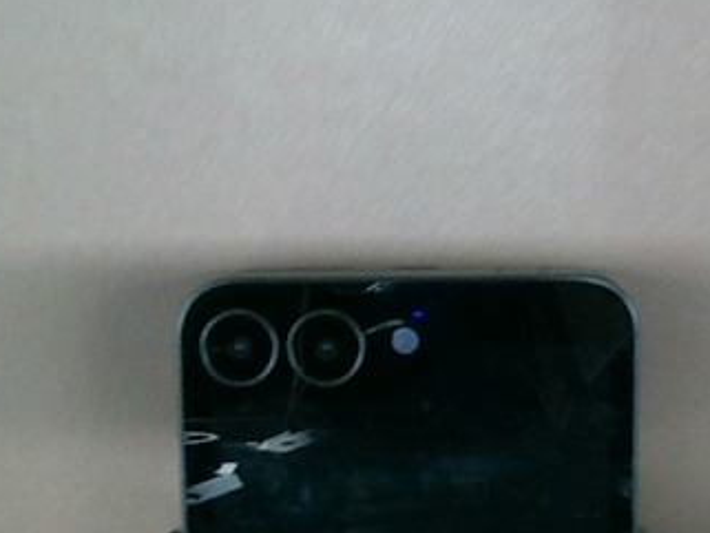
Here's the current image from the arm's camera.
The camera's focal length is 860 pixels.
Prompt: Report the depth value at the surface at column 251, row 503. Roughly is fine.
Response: 133 mm

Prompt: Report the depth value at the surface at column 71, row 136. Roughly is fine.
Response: 150 mm

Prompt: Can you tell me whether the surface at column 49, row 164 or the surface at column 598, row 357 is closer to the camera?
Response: The surface at column 598, row 357

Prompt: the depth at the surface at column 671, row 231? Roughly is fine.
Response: 142 mm

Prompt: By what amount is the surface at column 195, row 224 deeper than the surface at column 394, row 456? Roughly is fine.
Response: 20 mm

